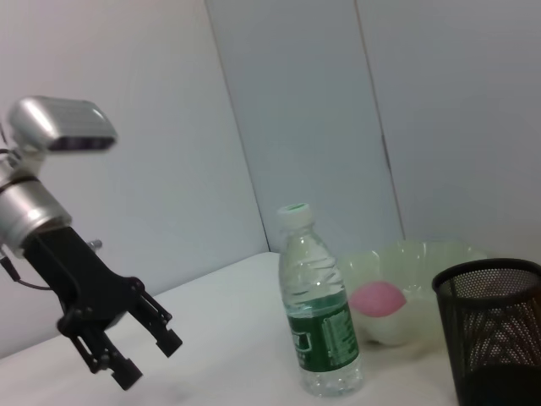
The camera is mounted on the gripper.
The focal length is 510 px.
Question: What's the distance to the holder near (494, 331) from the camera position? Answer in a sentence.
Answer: The distance from the camera to the holder near (494, 331) is 14.5 inches.

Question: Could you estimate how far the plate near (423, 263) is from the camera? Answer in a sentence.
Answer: The photo places the plate near (423, 263) at a depth of 26.0 inches.

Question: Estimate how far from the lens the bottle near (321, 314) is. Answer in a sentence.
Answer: The depth of the bottle near (321, 314) is 17.9 inches.

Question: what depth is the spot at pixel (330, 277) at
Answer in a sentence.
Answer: Measured from the camera, the spot at pixel (330, 277) is 17.9 inches away.

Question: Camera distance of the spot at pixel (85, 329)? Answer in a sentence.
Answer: Seen from the camera, the spot at pixel (85, 329) lies at a depth of 16.8 inches.

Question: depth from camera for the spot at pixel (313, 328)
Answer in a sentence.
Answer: The estimated depth of the spot at pixel (313, 328) from the camera is 18.1 inches.

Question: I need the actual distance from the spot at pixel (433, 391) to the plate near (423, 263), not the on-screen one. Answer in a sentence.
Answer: The segment joining the spot at pixel (433, 391) and the plate near (423, 263) has a length of 9.2 inches.

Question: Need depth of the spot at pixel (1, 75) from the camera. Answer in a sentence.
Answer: From where the picture was taken, the spot at pixel (1, 75) is about 31.2 inches away.

